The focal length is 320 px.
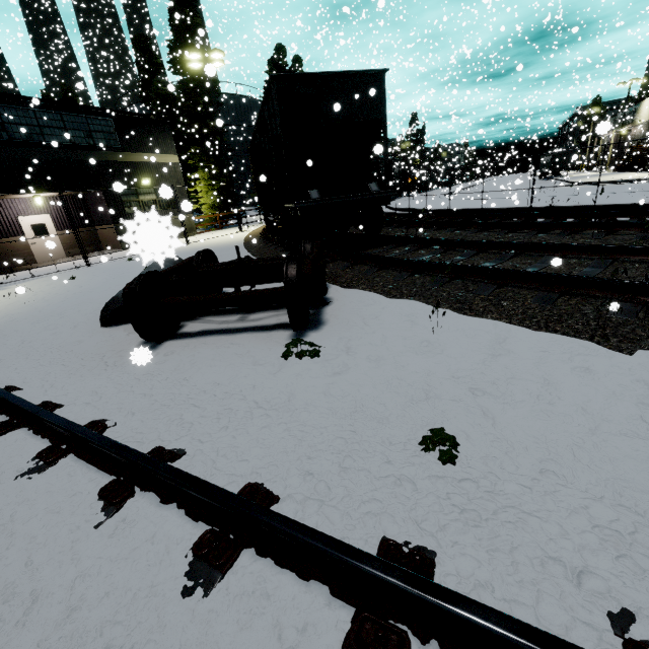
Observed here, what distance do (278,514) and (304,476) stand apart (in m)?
0.45

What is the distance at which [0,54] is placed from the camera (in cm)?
7738

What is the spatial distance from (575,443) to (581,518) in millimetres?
643

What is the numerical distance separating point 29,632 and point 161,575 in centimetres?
54

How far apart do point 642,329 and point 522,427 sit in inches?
84.0

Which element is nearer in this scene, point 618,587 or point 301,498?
point 618,587

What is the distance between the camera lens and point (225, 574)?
148 centimetres

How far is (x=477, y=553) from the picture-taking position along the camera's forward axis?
146 centimetres

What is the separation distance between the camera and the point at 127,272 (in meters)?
11.4

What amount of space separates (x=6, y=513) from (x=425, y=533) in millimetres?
2422

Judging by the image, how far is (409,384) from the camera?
294 cm

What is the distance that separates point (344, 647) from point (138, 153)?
2570 centimetres

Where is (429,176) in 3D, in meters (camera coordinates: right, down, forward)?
(19.17, -26.95, 59.28)

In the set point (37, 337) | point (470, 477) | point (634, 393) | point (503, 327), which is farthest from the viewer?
point (37, 337)

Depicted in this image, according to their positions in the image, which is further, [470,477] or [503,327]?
[503,327]

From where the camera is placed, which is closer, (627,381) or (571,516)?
(571,516)

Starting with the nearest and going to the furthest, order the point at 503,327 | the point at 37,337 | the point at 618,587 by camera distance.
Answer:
the point at 618,587
the point at 503,327
the point at 37,337

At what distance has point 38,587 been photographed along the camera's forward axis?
1.54 metres

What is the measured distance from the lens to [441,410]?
2.55 meters

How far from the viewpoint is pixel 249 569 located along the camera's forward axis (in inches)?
57.9

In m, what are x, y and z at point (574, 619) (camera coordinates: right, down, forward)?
(0.91, 1.08, 1.19)

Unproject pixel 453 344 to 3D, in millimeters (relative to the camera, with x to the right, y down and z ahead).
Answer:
(1417, 217, 3557)

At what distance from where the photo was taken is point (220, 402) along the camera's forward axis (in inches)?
117
